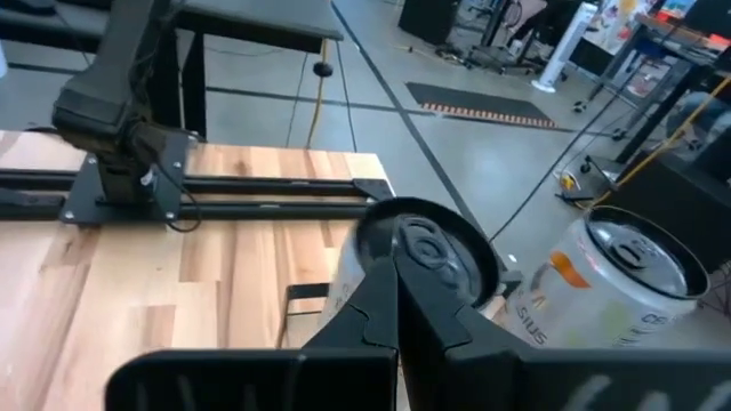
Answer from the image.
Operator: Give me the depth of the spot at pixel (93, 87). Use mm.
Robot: 375 millimetres
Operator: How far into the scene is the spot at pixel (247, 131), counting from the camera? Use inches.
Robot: 84.7 inches
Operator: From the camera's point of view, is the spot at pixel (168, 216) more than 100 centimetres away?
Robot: no
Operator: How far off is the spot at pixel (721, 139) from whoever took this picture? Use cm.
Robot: 201.6 centimetres
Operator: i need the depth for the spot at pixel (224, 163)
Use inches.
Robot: 23.7 inches
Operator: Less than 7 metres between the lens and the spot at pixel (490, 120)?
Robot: yes
